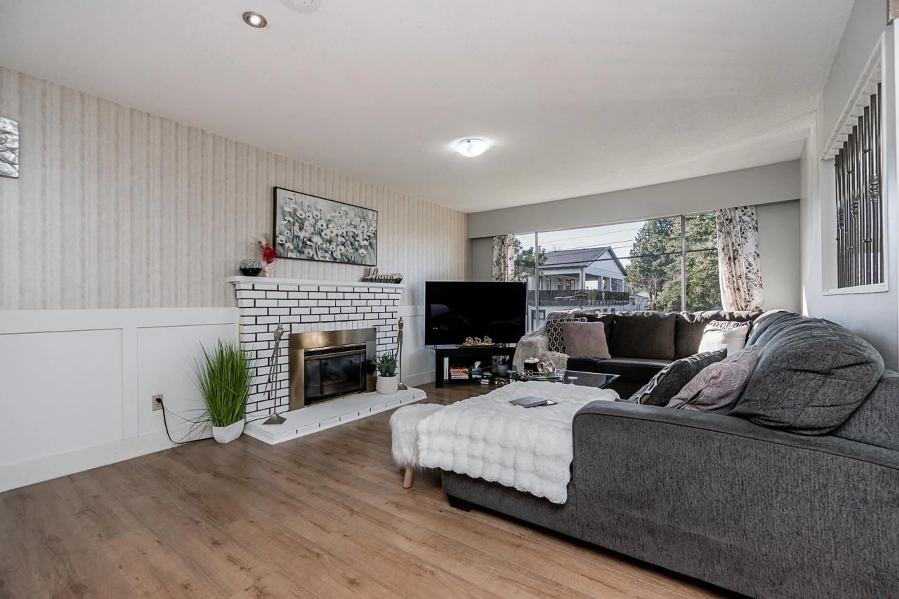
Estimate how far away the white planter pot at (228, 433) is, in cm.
317.2
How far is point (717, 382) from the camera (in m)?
1.657
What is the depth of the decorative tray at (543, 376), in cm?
324.4
